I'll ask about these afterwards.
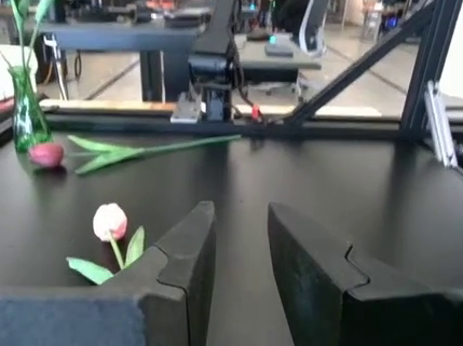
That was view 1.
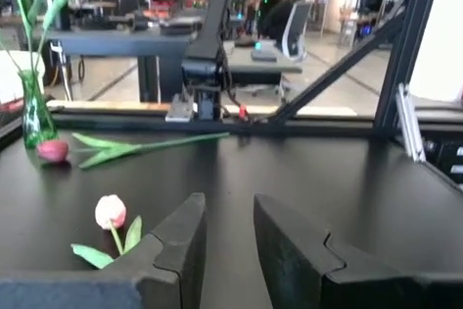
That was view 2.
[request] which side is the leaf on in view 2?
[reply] Left.
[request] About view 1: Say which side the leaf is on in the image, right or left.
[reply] Left.
